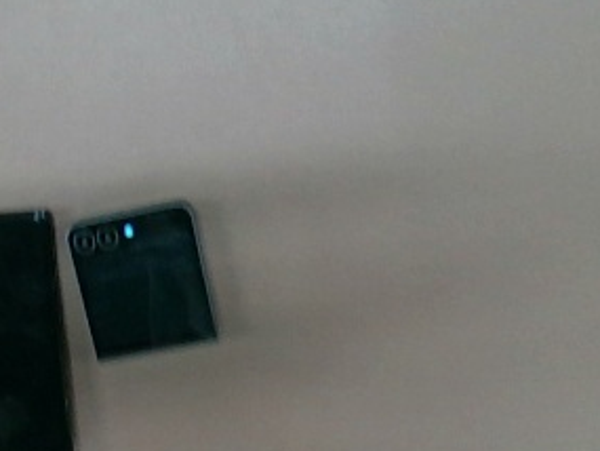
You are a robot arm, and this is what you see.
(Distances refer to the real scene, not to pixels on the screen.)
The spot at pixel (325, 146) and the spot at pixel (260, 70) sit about 5.5 cm from each other.
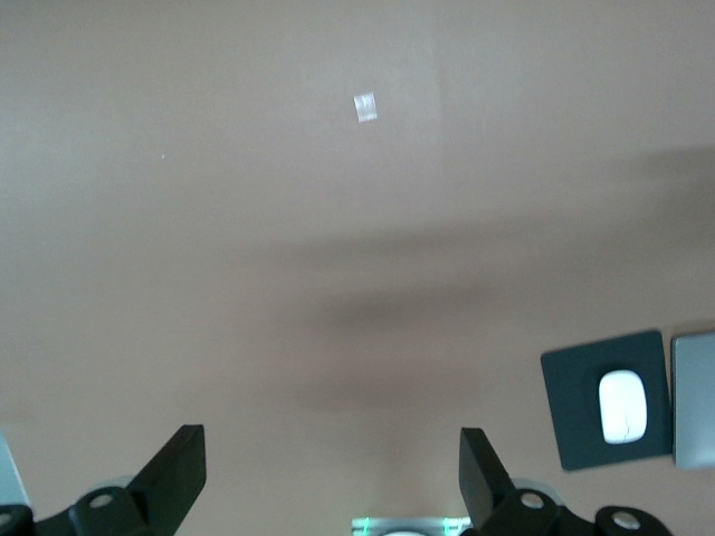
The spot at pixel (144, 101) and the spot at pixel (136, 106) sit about 1.4 cm from each other.
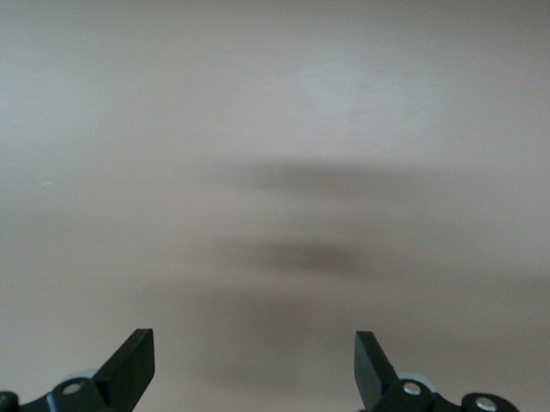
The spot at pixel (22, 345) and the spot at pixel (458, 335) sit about 60.4 cm from each other.
